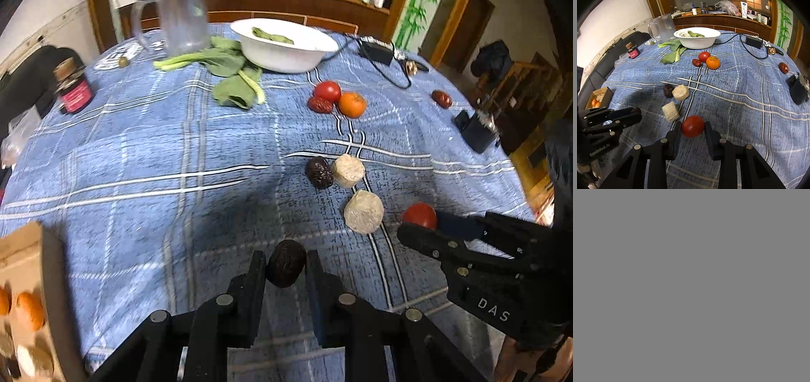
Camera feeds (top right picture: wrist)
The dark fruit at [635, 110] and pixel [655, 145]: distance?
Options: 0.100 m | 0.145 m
0.100 m
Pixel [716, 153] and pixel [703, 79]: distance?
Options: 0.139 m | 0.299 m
0.139 m
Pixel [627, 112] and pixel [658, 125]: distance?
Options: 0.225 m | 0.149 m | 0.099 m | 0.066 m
0.066 m
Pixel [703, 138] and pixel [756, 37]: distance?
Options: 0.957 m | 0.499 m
0.499 m
